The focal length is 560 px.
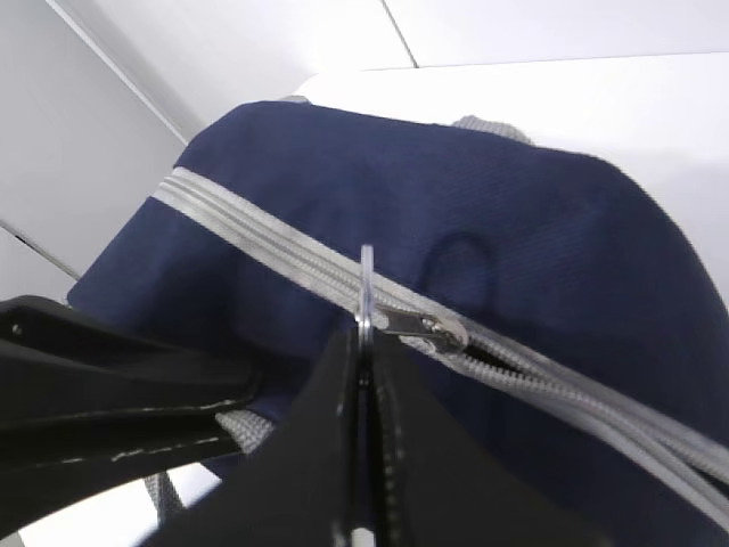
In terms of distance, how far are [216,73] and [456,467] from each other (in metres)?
1.036

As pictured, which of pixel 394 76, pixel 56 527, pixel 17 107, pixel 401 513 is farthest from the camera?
pixel 17 107

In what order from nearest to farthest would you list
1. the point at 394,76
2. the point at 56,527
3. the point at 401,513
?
the point at 401,513 → the point at 56,527 → the point at 394,76

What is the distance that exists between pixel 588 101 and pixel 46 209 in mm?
1050

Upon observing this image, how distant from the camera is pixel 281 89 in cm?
91.7

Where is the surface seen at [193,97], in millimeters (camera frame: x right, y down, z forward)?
(-356, -318, 1151)

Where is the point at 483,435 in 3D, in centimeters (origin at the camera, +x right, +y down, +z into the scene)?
(2.9, 4.5, 13.8)

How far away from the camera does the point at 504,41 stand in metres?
0.567

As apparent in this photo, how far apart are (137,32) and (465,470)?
116.1 centimetres

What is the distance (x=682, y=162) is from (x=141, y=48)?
1024 millimetres

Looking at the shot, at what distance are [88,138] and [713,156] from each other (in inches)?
45.39

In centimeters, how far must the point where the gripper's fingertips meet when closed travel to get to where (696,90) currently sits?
42.8

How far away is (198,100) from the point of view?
114.7 cm

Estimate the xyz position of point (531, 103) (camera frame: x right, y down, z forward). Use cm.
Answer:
(15.3, -13.9, 52.3)

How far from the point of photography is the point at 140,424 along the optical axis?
0.144 metres

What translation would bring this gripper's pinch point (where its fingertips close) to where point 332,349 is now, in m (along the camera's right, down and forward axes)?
(-0.006, -0.007, -0.014)

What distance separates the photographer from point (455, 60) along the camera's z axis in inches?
24.84

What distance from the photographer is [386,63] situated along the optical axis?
2.317 ft

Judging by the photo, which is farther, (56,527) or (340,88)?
(340,88)

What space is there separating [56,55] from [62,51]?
1.3 centimetres

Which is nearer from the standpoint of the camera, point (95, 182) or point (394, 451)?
point (394, 451)

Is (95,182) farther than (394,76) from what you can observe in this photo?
Yes

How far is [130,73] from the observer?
3.994ft

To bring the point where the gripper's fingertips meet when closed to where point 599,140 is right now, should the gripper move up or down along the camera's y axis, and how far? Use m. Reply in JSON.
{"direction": "up", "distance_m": 0.115}

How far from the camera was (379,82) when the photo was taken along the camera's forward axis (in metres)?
0.704

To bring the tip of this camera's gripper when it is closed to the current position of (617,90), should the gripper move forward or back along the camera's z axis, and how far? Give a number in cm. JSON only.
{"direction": "forward", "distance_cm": 35.4}

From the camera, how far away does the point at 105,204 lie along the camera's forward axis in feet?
3.997
